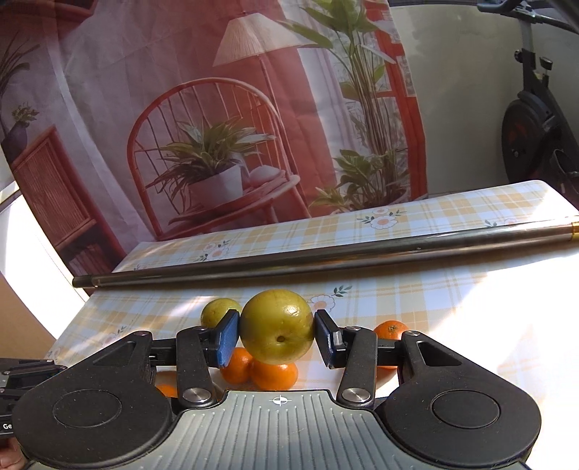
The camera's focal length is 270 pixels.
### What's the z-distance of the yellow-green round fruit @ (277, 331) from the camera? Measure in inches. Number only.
4.8

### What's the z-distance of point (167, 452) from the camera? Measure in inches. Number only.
1.5

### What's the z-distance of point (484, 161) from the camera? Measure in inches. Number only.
38.4

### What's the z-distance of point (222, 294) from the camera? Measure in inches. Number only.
13.8

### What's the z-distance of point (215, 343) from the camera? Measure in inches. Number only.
3.8

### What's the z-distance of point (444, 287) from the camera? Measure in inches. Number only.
9.0

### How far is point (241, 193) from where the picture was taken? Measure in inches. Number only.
27.5

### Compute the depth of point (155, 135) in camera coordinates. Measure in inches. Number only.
22.2

